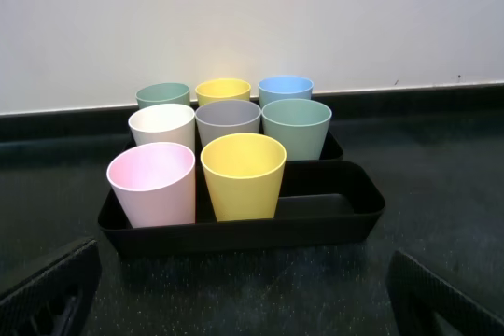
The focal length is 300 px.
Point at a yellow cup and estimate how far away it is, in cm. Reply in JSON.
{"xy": [244, 157], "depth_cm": 33.1}
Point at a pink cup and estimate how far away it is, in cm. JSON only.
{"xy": [158, 199], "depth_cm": 25.2}
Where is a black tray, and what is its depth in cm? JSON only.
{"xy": [330, 202], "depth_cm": 35.5}
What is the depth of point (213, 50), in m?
0.491
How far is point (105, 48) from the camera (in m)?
0.492
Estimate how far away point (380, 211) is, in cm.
27.9
